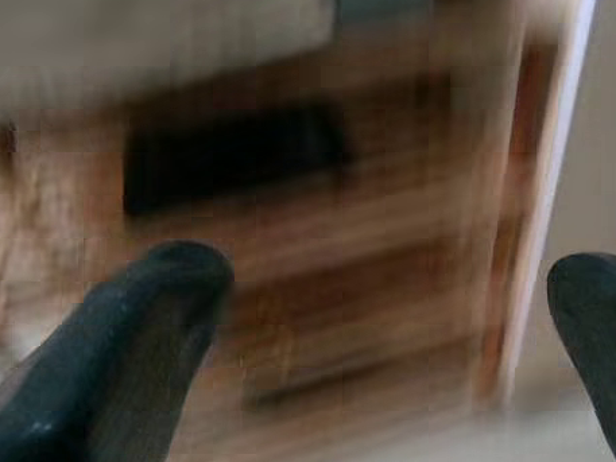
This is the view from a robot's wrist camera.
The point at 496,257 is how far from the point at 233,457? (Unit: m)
0.513m
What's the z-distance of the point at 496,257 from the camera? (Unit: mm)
It's 760mm away.
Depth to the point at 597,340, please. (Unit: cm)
Depth: 8.4cm.
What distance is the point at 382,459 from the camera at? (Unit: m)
It's 0.841m away.
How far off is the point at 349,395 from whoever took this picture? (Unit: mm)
892mm.
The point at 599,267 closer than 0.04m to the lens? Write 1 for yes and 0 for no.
0
